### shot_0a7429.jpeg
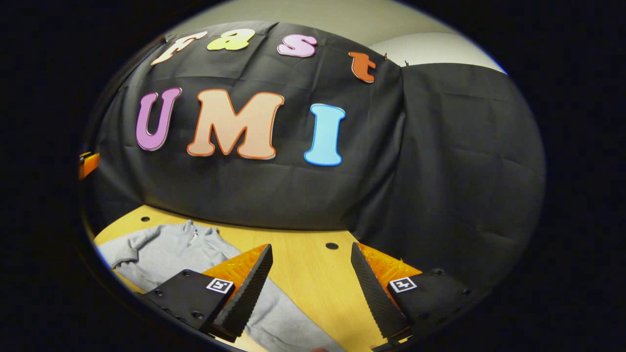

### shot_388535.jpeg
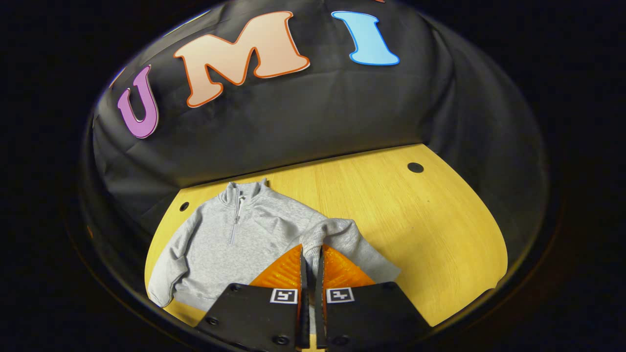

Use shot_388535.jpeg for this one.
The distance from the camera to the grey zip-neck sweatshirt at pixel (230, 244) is 314 millimetres.
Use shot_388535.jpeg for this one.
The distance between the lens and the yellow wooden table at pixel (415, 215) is 306 millimetres.
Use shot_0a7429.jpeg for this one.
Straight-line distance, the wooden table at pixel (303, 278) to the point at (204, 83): 926 millimetres.
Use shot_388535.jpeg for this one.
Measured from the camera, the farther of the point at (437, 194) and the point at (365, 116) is the point at (365, 116).
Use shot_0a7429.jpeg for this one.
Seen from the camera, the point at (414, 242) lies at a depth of 622 millimetres.
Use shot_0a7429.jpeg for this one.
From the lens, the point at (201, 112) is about 454 millimetres away.
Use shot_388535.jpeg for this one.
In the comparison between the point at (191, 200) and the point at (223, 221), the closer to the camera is the point at (223, 221).
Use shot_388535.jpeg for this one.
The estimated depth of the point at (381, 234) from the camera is 291 millimetres.
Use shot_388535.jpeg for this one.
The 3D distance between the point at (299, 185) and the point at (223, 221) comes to 261 millimetres.
